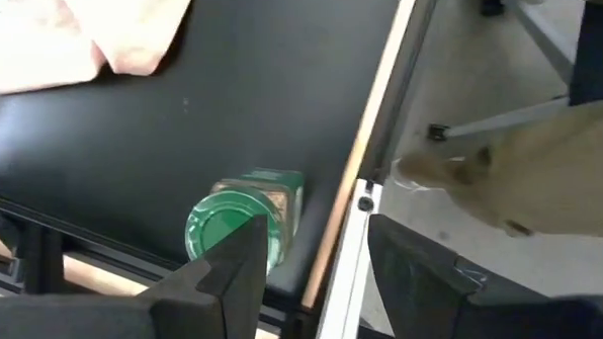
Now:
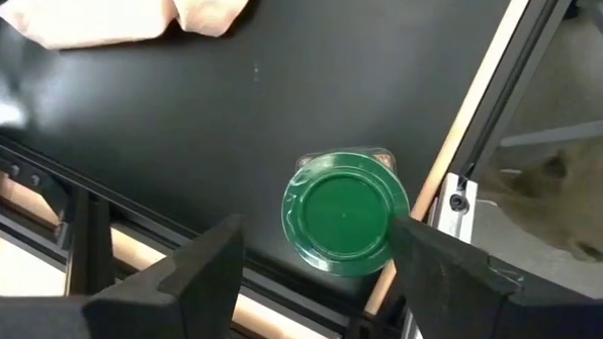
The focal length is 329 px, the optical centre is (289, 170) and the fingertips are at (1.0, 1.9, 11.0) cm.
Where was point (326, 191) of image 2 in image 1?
[218, 218]
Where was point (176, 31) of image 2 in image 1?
[111, 73]
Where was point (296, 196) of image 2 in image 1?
[198, 220]
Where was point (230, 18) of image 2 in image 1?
[156, 60]
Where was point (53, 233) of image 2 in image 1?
[7, 268]
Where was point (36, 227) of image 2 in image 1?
out of view
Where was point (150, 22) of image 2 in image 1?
[82, 68]
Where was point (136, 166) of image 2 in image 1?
[85, 197]
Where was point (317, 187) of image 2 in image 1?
[213, 215]
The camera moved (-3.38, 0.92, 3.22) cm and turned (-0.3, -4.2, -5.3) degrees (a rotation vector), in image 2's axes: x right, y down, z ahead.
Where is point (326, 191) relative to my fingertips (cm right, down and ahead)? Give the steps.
Match in image 1: (218, 218)
Lens distortion: small
Corrected for the turn = (218, 218) rotated by (0.3, 4.2, 5.3) degrees = (239, 210)
Shift in x = 239 - 326 = -87 px
Pixels from centre = 239 - 289 = -50 px
Depth = (focal length × move right - pixels from centre × move ahead) / shift = (329 × (-3.38) - (-50) × 3.22) / (-87) = (-1112.02 - (-161)) / (-87) = -951.02 / (-87) = 10.9 cm
Right of the camera = (x - centre x) × depth / focal length = (326 - 289) × 10.9 / 329 = 1.2 cm
Down from the camera = (y - centre y) × depth / focal length = (191 - 170) × 10.9 / 329 = 0.7 cm
Offset = (right, down, depth) - fingertips = (1.2, 0.7, 10.9) - (1.0, 1.9, 11.0) = (0.2, -1.2, -0.1) cm
Between the fingers? maybe
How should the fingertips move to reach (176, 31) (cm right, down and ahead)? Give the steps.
Match in image 1: (111, 73)
Lens distortion: small
Corrected for the turn = (111, 73) rotated by (0.3, 4.2, 5.3) degrees = (150, 60)
Shift in y = 60 - 31 = 29 px
Pixels from centre = 60 - 170 = -110 px
Depth = (focal length × move down - pixels from centre × move ahead) / shift = (329 × 0.92 - (-110) × 3.22) / 29 = (302.68 - (-354.2)) / 29 = 656.88 / 29 = 22.7 cm
Right of the camera = (x - centre x) × depth / focal length = (176 - 289) × 22.7 / 329 = -7.8 cm
Down from the camera = (y - centre y) × depth / focal length = (31 - 170) × 22.7 / 329 = -9.6 cm
Offset = (right, down, depth) - fingertips = (-7.8, -9.6, 22.7) - (1.0, 1.9, 11.0) = (-8.8, -11.5, 11.7) cm
Between the fingers? no
